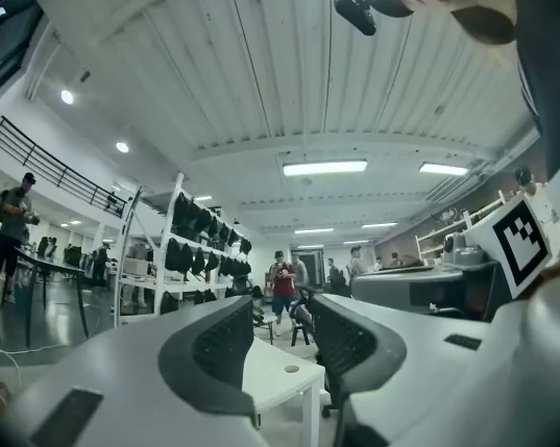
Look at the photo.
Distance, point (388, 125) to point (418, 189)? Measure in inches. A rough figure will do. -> approx. 106 in
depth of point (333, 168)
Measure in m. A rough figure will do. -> approx. 2.12 m
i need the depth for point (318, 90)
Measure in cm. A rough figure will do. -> approx. 139 cm
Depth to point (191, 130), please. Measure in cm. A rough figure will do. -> approx. 185 cm
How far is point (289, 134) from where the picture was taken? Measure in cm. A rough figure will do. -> approx. 202 cm
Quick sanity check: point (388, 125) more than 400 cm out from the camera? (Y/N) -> N
